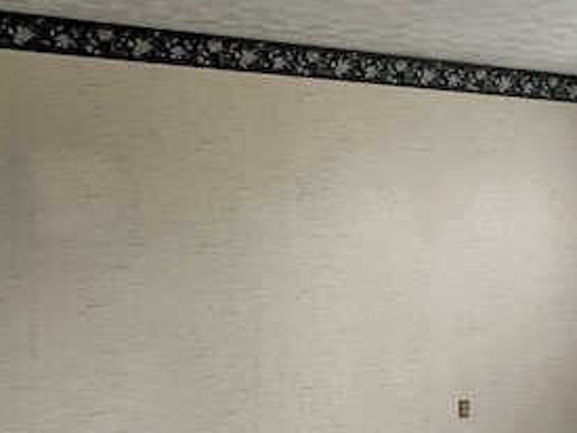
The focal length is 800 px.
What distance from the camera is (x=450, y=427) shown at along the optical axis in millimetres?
4360

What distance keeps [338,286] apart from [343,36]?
1245 millimetres

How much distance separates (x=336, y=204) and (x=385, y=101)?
0.61m

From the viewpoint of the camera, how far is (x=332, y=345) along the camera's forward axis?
13.6ft

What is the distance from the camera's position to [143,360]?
390cm

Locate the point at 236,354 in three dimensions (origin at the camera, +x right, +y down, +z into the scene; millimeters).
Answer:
(-247, 677, 4021)

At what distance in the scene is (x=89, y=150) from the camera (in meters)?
3.86

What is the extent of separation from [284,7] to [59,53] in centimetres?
107

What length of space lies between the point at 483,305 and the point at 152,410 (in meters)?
1.86

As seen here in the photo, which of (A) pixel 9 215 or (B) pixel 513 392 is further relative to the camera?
(B) pixel 513 392

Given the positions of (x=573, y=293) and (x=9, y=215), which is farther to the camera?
(x=573, y=293)

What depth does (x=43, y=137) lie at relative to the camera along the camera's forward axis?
381 centimetres

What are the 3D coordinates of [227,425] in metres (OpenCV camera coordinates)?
(-0.29, 1.03, 4.00)

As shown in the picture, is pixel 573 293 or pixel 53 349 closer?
pixel 53 349

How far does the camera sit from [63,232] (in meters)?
3.83

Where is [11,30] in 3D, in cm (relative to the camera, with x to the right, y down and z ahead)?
(-116, -79, 380)

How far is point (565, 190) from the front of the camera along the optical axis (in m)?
4.60

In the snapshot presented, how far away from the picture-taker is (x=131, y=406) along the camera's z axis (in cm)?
389

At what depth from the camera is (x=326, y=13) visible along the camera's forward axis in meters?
3.51

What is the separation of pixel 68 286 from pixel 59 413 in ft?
1.87

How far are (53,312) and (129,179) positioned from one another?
0.68 metres
